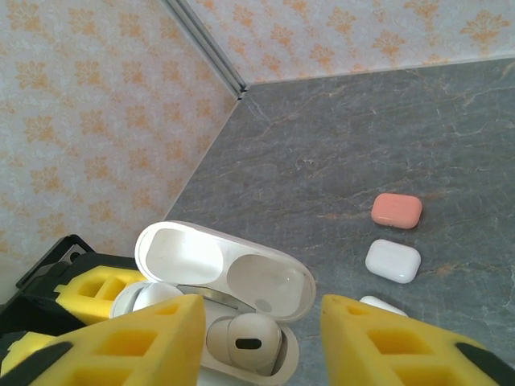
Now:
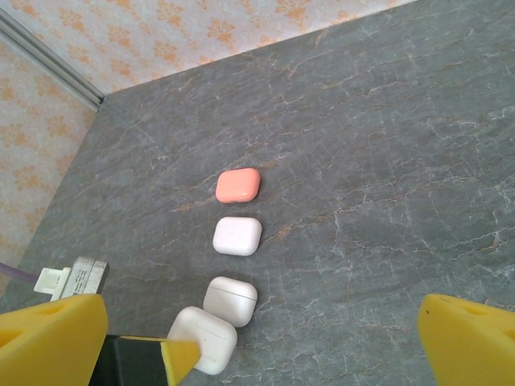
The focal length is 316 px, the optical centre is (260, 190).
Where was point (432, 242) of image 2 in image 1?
out of view
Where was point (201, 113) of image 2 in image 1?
[354, 125]
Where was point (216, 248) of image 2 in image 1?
[368, 267]
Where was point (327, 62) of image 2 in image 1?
out of view
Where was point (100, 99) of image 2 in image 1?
[242, 87]
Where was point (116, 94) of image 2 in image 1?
[260, 86]
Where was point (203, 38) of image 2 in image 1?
[367, 48]
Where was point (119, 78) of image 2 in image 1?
[266, 71]
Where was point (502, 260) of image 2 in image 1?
out of view
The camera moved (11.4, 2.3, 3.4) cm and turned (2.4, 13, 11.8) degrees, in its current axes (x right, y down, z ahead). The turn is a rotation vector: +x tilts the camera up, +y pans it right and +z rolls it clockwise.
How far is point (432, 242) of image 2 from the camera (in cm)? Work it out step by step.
In image 1: out of view, so can't triangulate
Depth ≈ 27.9 cm
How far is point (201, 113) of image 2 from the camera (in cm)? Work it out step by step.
In image 1: (354, 125)
Lens distortion: small
With the camera's turn undone = (354, 125) rotated by (-2.4, -13, -11.8) degrees = (267, 131)
Parallax in x = 267 - 201 = 66 px
Pixels from centre = 267 - 260 = 7 px
Depth = (focal length * move right - pixels from centre * move ahead) / parallax = (316 * 11.4 - 7 * 3.4) / 66 = (3602.4 - 23.8) / 66 = 3578.6 / 66 = 54.2 cm
